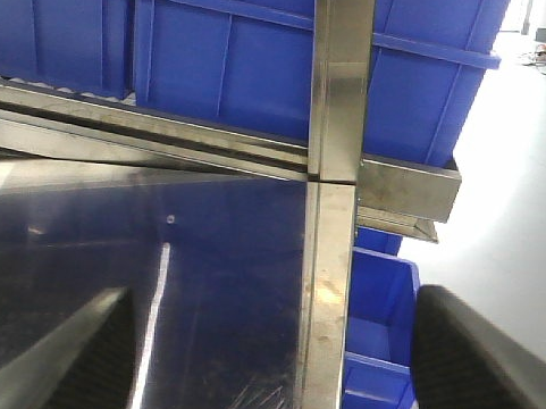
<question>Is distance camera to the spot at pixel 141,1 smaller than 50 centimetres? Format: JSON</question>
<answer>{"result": false}</answer>
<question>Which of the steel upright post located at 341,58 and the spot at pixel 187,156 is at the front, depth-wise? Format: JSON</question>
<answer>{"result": "steel upright post located at 341,58"}</answer>
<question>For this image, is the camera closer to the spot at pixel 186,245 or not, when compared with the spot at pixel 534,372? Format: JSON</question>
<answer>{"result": false}</answer>
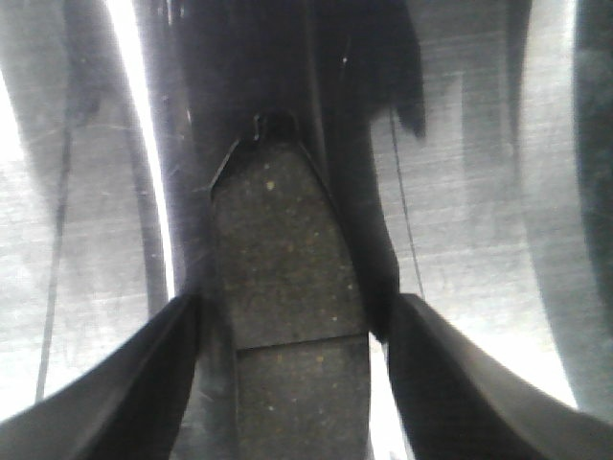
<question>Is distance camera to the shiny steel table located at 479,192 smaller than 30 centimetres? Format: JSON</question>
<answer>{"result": true}</answer>
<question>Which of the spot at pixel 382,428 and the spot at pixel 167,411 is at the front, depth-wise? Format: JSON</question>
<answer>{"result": "spot at pixel 167,411"}</answer>
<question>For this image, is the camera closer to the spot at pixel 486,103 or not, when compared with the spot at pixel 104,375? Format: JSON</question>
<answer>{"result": false}</answer>
